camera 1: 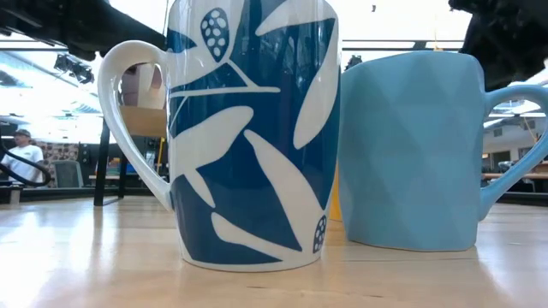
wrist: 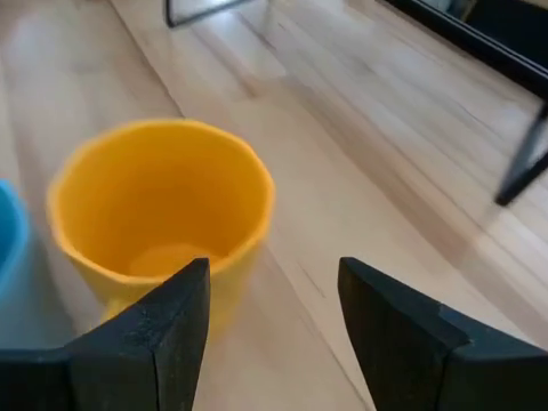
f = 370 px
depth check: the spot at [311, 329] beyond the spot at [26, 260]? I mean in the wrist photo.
Yep.
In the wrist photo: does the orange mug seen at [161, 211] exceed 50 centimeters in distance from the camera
Nope.
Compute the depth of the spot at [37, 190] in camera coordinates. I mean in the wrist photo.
About 25.3 centimeters.
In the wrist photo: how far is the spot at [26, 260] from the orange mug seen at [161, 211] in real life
The distance is about 8.9 centimeters.
